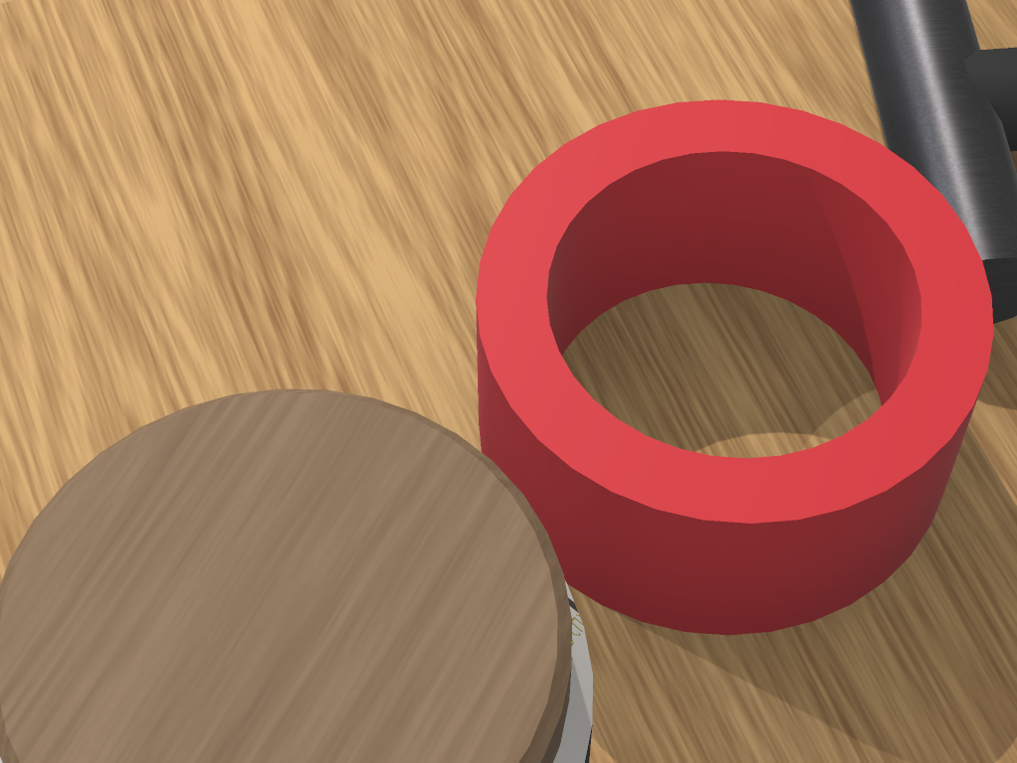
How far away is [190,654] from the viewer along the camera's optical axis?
0.907ft

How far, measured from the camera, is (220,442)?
29.4cm

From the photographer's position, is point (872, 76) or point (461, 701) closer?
point (461, 701)

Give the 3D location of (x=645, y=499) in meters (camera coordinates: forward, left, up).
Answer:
(0.394, -0.026, -0.022)

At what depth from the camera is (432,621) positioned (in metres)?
0.279

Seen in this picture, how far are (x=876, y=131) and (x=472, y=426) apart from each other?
0.425ft

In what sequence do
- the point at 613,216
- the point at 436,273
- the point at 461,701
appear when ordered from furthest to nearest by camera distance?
the point at 436,273 → the point at 613,216 → the point at 461,701

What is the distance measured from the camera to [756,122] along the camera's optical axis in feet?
1.458

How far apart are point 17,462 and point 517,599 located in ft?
0.672

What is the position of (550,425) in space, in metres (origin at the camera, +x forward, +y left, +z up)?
(0.403, -0.008, -0.009)

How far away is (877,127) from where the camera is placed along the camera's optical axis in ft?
1.659

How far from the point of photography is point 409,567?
28.4cm

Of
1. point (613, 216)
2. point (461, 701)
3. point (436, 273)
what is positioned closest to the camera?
point (461, 701)

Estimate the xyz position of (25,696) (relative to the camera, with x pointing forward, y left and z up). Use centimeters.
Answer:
(27.3, 6.4, -4.2)

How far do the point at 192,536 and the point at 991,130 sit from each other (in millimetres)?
256

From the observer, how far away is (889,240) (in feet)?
1.417

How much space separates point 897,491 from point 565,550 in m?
0.070

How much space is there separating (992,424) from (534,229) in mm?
114

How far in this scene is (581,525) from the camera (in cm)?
41.3

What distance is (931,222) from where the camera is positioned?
1.410ft

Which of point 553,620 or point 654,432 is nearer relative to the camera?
point 553,620

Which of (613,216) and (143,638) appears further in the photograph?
(613,216)
